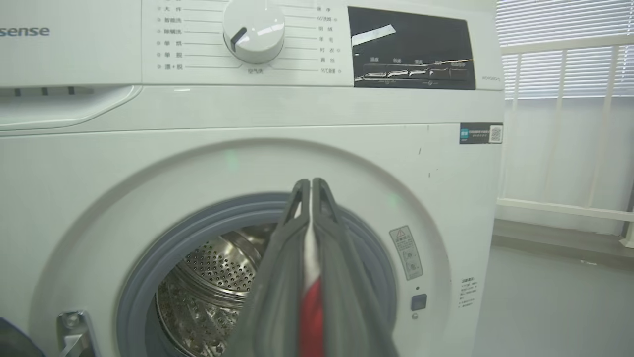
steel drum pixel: (212, 277)
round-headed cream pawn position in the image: no round-headed cream pawn in this image
